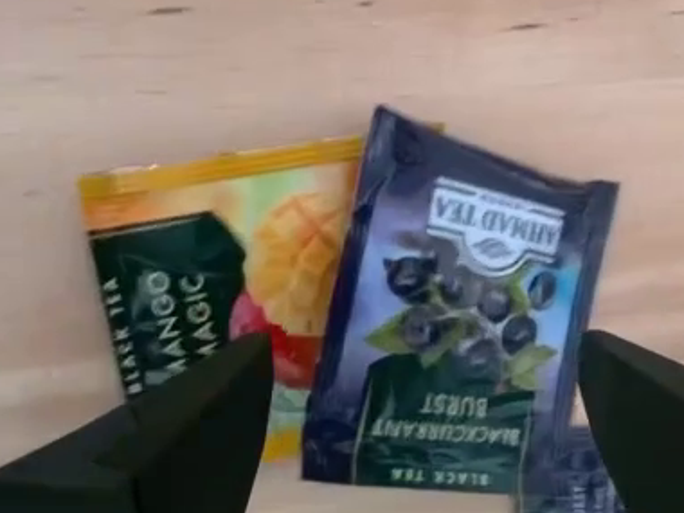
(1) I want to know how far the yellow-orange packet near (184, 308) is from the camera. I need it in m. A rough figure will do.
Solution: 0.12 m
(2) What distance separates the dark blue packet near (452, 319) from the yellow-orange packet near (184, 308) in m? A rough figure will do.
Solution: 0.06 m
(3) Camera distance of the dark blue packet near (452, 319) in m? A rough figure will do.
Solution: 0.13 m
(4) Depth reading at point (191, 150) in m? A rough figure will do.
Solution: 0.12 m
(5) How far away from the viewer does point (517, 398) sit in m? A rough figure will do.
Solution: 0.13 m
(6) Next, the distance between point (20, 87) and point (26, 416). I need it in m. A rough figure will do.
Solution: 0.07 m
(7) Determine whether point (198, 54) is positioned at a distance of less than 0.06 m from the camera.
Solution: nope
